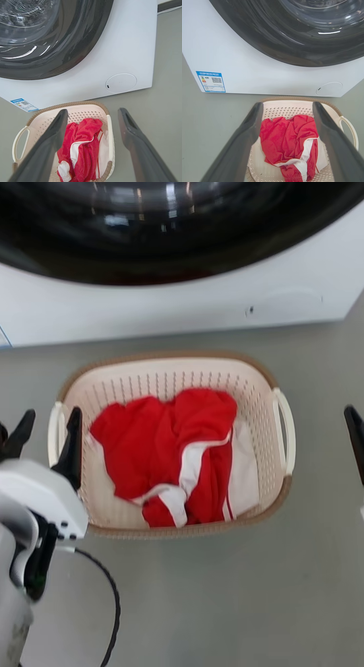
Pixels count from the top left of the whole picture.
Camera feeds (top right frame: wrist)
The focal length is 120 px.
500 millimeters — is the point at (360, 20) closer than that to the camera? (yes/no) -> Yes
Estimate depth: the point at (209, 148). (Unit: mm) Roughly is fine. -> Approximately 405 millimeters
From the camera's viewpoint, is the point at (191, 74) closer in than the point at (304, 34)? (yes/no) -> No
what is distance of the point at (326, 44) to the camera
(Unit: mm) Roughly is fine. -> Approximately 313 millimeters
